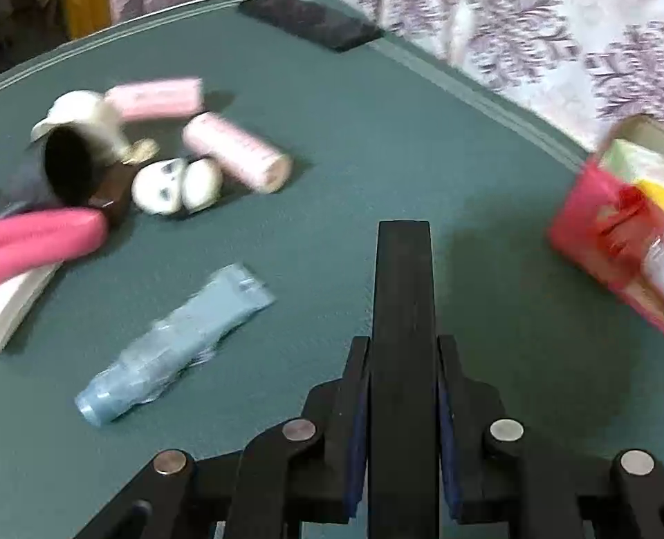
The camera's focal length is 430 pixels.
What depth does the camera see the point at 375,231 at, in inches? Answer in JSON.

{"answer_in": 9.3}

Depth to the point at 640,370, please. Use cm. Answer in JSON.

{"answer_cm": 18.4}

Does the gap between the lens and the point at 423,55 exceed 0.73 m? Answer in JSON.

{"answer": false}

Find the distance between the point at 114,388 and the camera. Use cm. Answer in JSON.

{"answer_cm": 15.7}

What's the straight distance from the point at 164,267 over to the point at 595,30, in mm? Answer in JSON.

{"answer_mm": 353}

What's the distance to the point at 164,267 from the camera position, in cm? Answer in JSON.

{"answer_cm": 21.4}

